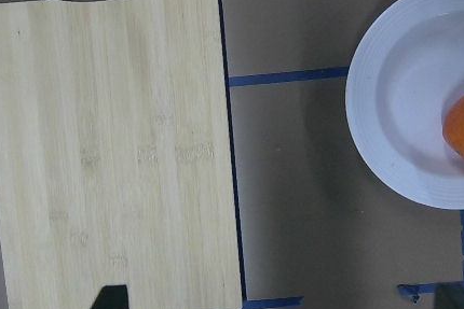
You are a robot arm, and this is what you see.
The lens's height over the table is 20.2 in.
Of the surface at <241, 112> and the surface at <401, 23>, the surface at <241, 112> is lower.
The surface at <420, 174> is 0.9 in above the table.
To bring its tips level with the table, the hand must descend 14.1 in.
